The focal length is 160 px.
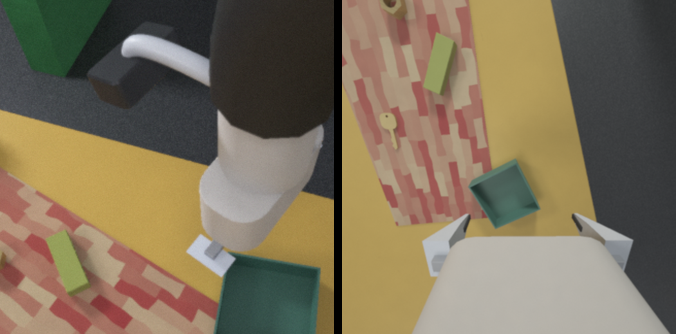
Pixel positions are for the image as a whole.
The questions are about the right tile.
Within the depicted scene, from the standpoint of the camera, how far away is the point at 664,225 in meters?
1.32

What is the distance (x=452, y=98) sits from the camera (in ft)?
0.80

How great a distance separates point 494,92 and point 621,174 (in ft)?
4.23

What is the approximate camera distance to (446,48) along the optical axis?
0.21m

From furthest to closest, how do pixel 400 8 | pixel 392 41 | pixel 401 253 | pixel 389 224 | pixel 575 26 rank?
pixel 575 26 → pixel 401 253 → pixel 389 224 → pixel 392 41 → pixel 400 8

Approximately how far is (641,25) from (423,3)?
1.27m

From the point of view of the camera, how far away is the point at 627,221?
1.31 meters

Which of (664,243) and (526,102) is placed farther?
(664,243)

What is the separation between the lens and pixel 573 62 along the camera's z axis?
97.6cm

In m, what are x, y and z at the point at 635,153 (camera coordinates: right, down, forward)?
(0.909, -0.094, 1.142)

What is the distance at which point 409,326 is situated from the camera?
400mm

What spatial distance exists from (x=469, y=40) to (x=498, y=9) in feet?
0.17

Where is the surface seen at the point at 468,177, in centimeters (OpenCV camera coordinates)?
(-7.4, 2.1, 28.2)

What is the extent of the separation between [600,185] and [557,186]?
1111 mm

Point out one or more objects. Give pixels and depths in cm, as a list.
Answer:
- block (439, 64): 21.9 cm
- tray (504, 194): 29.0 cm
- key (390, 125): 25.2 cm
- nut (386, 2): 20.6 cm

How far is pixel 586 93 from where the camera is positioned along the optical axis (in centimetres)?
102.6

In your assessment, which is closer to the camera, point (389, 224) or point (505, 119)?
point (505, 119)

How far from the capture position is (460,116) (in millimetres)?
253
